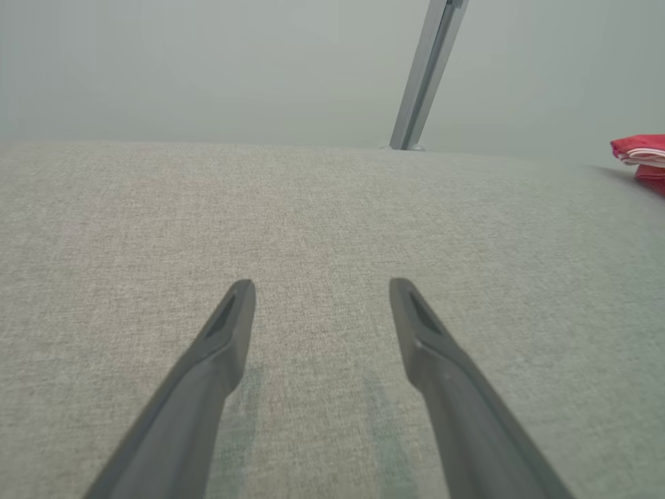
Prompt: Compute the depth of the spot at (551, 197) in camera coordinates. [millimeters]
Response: Around 295 millimetres.

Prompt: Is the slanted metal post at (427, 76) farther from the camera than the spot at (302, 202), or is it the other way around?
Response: The slanted metal post at (427, 76), it's more distant.

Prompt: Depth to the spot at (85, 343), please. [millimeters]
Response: That's 133 millimetres.

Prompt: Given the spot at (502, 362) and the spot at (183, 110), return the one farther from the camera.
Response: Probably the spot at (183, 110).

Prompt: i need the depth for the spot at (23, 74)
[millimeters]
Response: 429 millimetres.

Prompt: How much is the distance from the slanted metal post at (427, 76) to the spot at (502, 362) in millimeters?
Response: About 561 millimetres apart.

